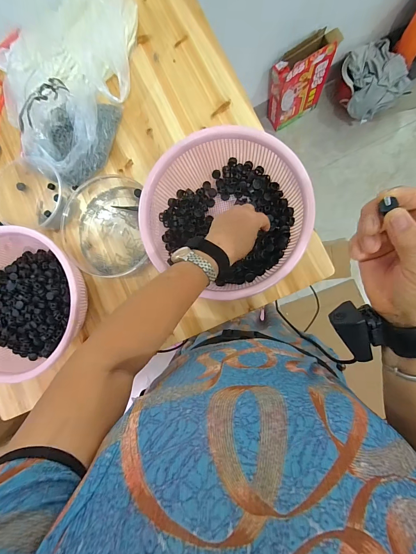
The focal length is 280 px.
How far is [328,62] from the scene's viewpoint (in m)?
1.029

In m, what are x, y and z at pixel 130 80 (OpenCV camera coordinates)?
(-0.164, -0.418, 0.597)

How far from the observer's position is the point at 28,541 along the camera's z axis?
0.152 m

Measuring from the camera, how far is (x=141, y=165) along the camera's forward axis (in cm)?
59.3

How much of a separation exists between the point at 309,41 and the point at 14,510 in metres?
1.344

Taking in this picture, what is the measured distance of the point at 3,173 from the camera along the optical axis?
2.084 ft

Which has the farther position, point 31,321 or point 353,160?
point 353,160

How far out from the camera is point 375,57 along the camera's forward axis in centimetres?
108.5

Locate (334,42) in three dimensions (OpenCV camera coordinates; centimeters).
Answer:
(42.7, -79.4, 95.4)

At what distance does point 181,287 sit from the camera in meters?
0.360

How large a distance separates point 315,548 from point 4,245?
2.495 feet

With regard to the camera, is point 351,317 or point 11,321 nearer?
point 351,317

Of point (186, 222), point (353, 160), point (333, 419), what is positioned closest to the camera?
point (333, 419)

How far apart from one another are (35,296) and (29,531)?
489 millimetres

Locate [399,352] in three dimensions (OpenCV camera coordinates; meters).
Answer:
(0.191, 0.076, 0.282)

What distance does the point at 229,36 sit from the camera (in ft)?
5.479

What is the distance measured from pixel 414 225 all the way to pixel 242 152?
1.213 ft

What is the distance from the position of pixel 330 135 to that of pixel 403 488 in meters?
1.408

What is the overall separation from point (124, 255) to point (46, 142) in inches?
11.32

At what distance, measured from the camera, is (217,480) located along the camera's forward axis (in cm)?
16.6

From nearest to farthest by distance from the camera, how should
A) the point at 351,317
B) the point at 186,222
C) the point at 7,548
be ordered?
1. the point at 7,548
2. the point at 351,317
3. the point at 186,222

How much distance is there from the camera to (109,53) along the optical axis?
0.545 m

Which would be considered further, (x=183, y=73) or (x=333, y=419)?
(x=183, y=73)
